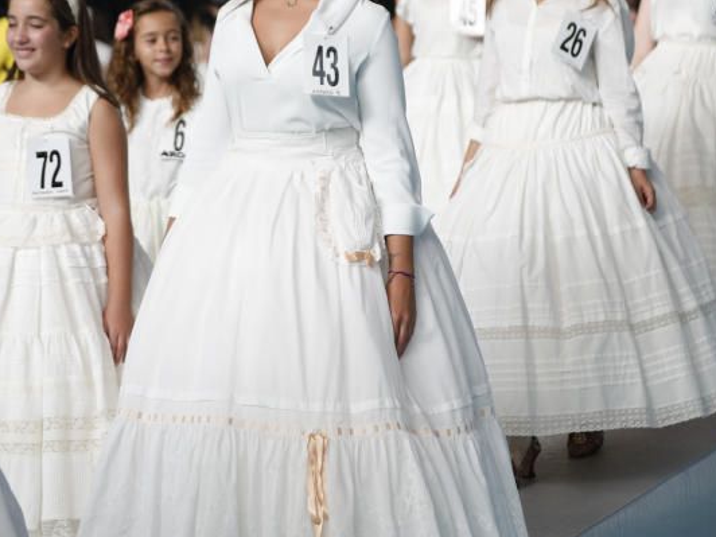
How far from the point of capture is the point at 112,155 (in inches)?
139

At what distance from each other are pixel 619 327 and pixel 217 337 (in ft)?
4.54

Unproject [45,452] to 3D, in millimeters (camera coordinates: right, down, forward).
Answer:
(-606, 358, 3359)

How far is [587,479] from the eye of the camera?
4.02 meters

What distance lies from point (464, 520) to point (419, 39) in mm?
3514

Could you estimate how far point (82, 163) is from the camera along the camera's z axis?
3.54 metres

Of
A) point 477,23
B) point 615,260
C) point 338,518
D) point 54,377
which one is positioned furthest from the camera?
point 477,23

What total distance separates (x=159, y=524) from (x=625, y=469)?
5.32ft

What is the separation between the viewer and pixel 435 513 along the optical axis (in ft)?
8.99

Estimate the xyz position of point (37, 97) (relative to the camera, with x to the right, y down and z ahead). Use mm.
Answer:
(-674, -359, 3619)

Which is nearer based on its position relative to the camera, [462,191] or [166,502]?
[166,502]

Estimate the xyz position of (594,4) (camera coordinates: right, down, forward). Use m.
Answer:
(0.54, -0.60, 3.99)

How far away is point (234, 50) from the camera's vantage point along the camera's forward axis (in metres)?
2.92

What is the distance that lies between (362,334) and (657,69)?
2522mm

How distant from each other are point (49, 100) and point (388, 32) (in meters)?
0.98

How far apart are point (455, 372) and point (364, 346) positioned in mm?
182

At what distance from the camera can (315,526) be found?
274 cm

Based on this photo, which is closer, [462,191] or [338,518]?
[338,518]

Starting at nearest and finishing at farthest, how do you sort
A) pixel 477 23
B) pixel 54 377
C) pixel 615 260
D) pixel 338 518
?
pixel 338 518 < pixel 54 377 < pixel 615 260 < pixel 477 23

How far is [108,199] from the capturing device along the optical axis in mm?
3501

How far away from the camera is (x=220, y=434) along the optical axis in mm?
2788

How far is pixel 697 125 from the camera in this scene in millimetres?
4974
